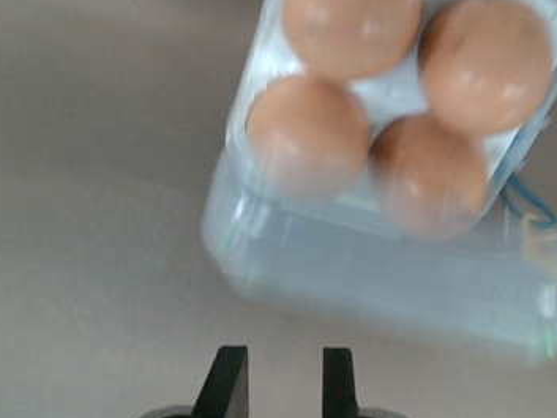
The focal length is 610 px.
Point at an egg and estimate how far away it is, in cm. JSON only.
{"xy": [351, 0], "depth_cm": 17.8}
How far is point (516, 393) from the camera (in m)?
0.342
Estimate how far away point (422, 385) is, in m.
0.338
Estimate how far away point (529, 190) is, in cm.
26.9
